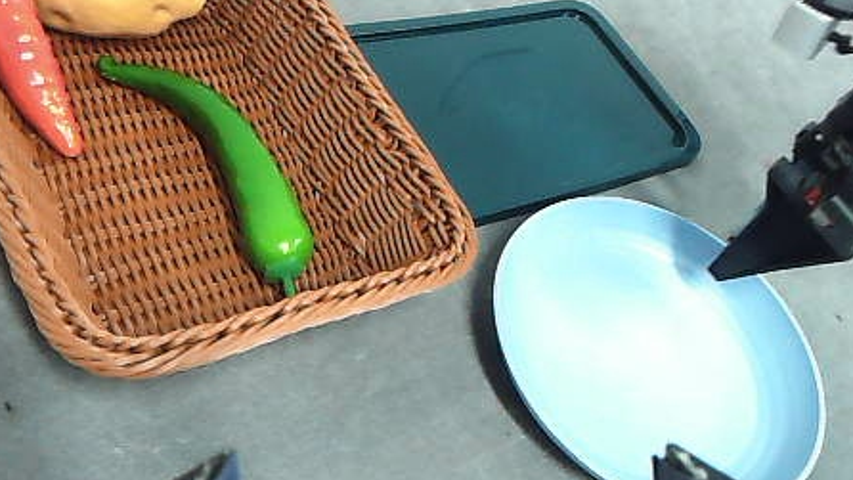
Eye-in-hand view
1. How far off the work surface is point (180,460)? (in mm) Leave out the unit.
0
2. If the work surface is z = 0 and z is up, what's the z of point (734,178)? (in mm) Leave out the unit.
0
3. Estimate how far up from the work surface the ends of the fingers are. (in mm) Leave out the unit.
240
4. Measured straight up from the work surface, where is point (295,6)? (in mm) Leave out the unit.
54
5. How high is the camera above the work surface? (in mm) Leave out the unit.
357
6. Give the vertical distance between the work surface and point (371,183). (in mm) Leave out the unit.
39
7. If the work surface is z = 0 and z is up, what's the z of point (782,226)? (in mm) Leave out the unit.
73
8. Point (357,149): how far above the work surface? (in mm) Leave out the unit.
41
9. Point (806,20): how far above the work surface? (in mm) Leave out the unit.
169
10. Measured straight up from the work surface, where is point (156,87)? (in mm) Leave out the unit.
27
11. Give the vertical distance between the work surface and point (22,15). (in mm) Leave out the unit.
56
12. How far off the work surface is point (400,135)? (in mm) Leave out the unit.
64
